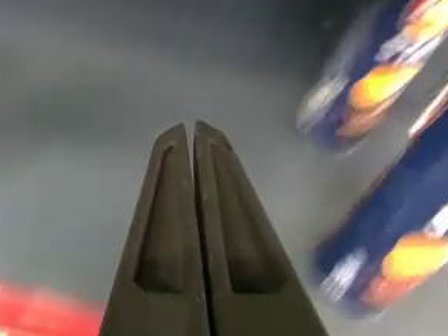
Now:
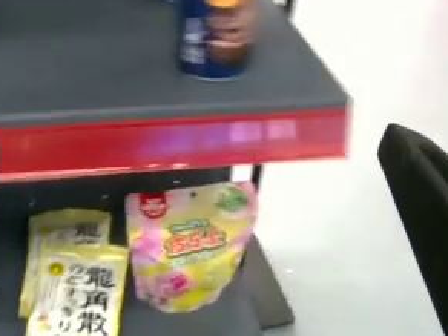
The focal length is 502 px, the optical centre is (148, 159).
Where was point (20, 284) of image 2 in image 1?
hidden
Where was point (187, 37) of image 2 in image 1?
[339, 267]
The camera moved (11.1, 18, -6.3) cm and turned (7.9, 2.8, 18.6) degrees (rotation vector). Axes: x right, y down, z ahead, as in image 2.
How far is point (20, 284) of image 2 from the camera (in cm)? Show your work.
Match in image 1: hidden, so can't triangulate
Depth ≈ 79.5 cm
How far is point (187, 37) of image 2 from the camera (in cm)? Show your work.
Match in image 1: (339, 267)
Lens distortion: small
Without the rotation = (339, 267) rotated by (-7.9, -2.8, -18.6) degrees = (353, 273)
Parallax in y = 273 − 37 = 236 px
Pixels from centre = 273 − 159 = 114 px
Depth = (focal length × move down − pixels from centre × move ahead) / parallax = (502 × 18 − 114 × (-6.3)) / 236 = (9036 − (-718.2)) / 236 = 9754.2 / 236 = 41.3 cm
